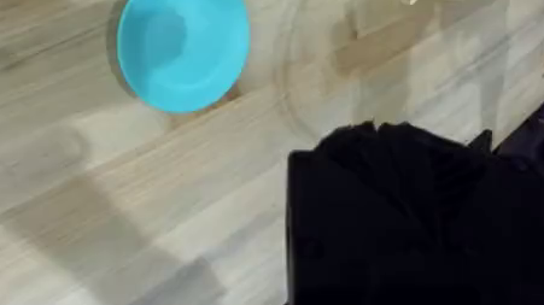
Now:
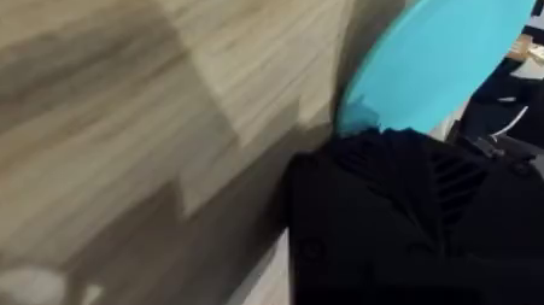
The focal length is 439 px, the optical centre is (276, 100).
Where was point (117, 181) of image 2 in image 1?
out of view
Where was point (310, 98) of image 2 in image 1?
[94, 54]
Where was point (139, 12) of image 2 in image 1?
out of view
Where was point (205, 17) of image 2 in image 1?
out of view
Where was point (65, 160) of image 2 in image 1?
out of view
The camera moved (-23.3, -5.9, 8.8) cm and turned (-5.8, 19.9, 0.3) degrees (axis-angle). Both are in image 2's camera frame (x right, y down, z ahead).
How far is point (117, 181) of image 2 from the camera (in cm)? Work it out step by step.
Same point in image 1: out of view, so can't triangulate
Estimated depth ~ 8.0 cm
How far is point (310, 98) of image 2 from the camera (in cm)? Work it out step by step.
Same point in image 1: (94, 54)
Lens distortion: small
Corrected for the turn = (94, 54) rotated by (5.8, -19.9, -0.3) degrees = (-132, -8)
Disparity in x = -132 - 310 = -442 px
Pixels from centre = -132 - 276 = -408 px
Depth = (focal length * move right - pixels from centre * move ahead) / disparity = (439 * (-23.3) - (-408) * 8.8) / (-442) = (-10228.7 - (-3590.4)) / (-442) = -6638.3 / (-442) = 15.0 cm
